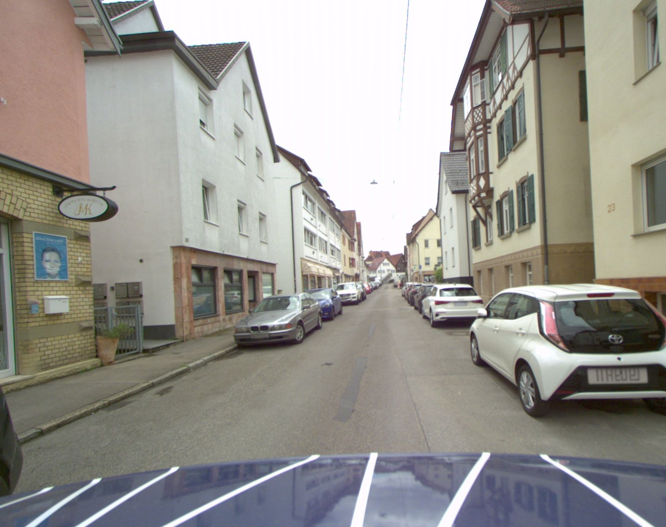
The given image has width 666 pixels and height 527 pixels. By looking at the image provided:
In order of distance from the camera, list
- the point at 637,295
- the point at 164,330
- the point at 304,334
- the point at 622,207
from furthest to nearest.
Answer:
the point at 164,330 > the point at 304,334 > the point at 622,207 > the point at 637,295

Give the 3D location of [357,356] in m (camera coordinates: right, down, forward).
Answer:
(0.62, 2.18, 7.63)

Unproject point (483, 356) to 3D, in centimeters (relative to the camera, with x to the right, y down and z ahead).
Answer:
(247, 150, 503)

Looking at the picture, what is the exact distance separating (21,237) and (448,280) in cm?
2556

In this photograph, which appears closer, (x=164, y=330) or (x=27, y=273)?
(x=27, y=273)

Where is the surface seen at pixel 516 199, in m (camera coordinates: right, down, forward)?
(7.22, -2.49, 12.30)

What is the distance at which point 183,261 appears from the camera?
10.9 meters

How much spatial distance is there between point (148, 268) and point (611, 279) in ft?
40.7

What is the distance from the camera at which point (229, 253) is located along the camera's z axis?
13.6 m

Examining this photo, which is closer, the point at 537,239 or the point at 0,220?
the point at 0,220

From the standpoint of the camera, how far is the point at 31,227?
265 inches

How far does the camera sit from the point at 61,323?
7078mm

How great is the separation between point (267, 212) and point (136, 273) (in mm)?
8323

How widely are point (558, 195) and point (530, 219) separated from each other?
1106 millimetres

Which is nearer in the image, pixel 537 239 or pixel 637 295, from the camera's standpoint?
pixel 637 295

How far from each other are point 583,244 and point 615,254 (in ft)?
12.8

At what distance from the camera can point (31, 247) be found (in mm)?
6716

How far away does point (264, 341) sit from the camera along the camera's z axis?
344 inches

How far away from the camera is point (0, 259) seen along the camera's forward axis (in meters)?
6.52

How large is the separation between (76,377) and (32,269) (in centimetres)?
221

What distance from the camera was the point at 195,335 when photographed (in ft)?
36.8

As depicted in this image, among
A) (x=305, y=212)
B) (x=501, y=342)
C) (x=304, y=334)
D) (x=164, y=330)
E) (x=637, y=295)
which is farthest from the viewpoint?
(x=305, y=212)

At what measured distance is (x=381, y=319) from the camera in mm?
14523
